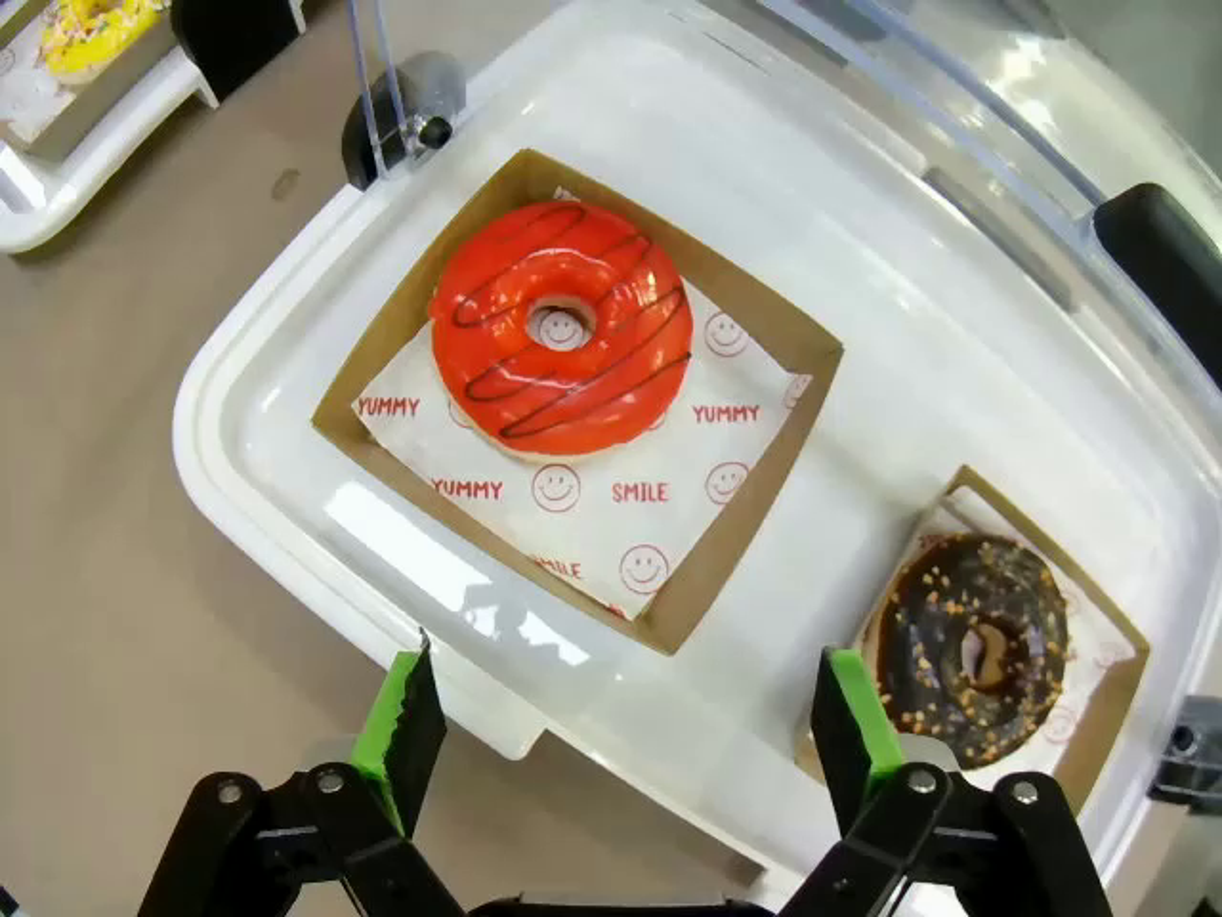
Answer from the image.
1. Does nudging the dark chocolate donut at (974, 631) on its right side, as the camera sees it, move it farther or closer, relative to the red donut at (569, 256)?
closer
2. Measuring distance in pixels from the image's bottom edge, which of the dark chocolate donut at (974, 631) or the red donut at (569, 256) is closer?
the dark chocolate donut
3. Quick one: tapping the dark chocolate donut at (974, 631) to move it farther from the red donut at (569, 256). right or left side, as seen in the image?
left
